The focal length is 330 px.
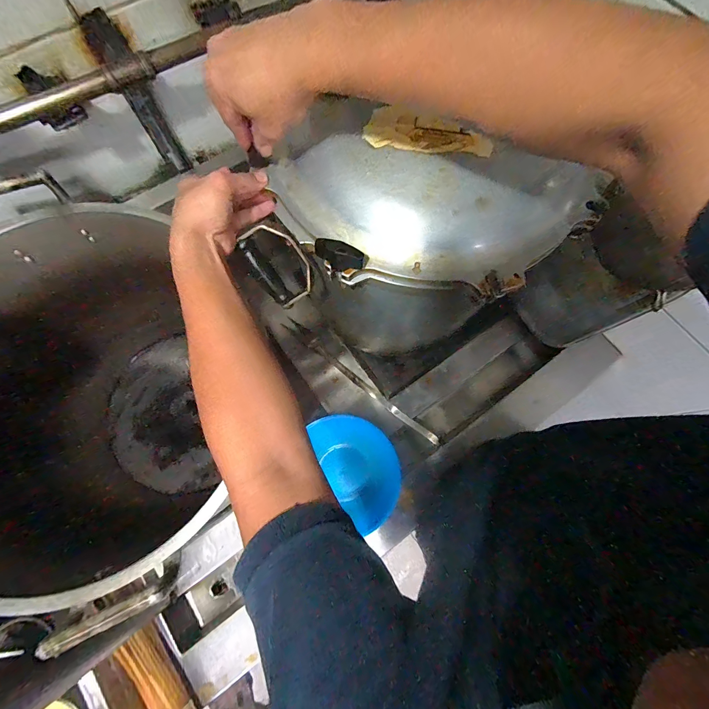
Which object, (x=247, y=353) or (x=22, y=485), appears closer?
(x=247, y=353)

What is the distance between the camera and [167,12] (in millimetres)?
412

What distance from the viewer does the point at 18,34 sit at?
1.179 ft

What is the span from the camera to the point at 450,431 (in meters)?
0.756

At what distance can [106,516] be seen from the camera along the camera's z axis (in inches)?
19.59

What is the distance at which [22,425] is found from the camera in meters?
0.452

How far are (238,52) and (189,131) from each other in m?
0.355

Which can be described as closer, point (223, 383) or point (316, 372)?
point (223, 383)

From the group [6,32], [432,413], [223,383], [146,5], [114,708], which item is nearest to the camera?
[223,383]

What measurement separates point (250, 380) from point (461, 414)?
1.905 feet

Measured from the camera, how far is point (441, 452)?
680 mm

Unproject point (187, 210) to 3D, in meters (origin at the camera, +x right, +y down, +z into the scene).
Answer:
(-0.162, -0.140, 0.324)

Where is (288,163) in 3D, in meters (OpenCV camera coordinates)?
(-0.076, -0.219, 0.385)

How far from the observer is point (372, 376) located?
0.736m

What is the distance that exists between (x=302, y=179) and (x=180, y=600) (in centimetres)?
72.9

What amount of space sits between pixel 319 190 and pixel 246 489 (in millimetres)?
314

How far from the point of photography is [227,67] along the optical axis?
0.266 meters

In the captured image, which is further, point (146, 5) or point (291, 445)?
point (146, 5)

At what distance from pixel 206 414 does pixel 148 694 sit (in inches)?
21.12

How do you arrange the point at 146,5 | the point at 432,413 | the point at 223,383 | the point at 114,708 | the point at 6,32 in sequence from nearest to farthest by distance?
the point at 223,383, the point at 6,32, the point at 146,5, the point at 114,708, the point at 432,413

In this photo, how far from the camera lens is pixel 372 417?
723 millimetres

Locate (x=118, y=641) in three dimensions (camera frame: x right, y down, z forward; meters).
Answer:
(-0.355, 0.433, 0.505)

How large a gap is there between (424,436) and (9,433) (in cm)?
65.2
